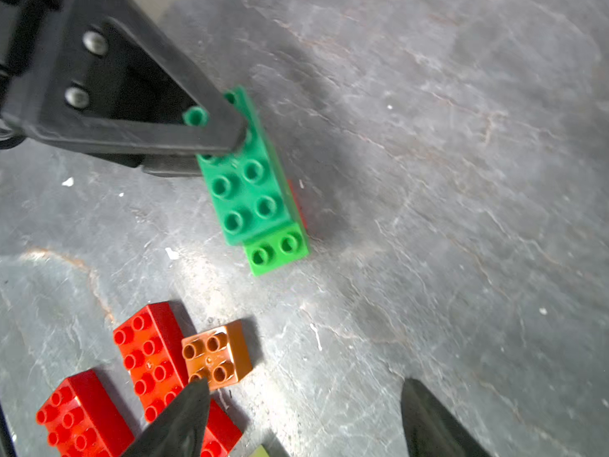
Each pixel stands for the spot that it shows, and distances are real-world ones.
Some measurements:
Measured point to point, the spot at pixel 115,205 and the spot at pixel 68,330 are 9.7cm apart.
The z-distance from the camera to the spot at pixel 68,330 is 21.6cm.
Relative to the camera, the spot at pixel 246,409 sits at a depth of 17.6cm.
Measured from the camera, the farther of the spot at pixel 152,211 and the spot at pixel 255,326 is the spot at pixel 152,211.
